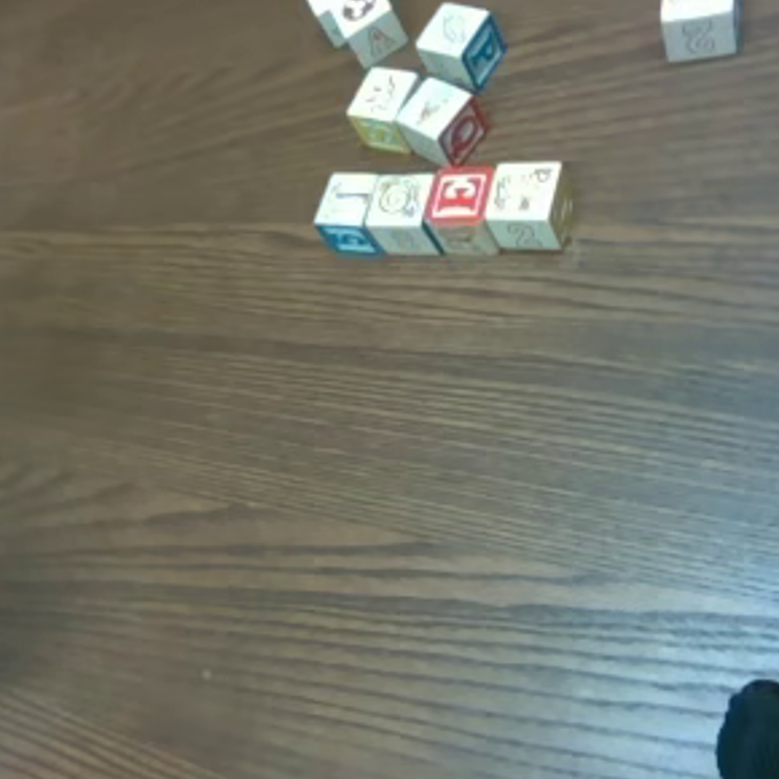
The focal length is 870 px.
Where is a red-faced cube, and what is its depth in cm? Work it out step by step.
Position in the image: (460, 181)
Edges: (463, 167), (463, 253)
Apparent size = 253 - 167 = 86 px
Real size ~ 4.0 cm
Depth = focal length * real size / apparent size = 870 * 4.0 / 86 = 40.5 cm
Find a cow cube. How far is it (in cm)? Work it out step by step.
Position in the image: (460, 44)
Edges: (428, 26), (497, 61)
Apparent size = sqrt((497 - 428)**2 + (61 - 26)**2) = 77 px
Real size ~ 4.1 cm
Depth = focal length * real size / apparent size = 870 * 4.1 / 77 = 46.3 cm
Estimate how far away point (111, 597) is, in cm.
45.6
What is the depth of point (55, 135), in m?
0.64
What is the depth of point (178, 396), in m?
0.49
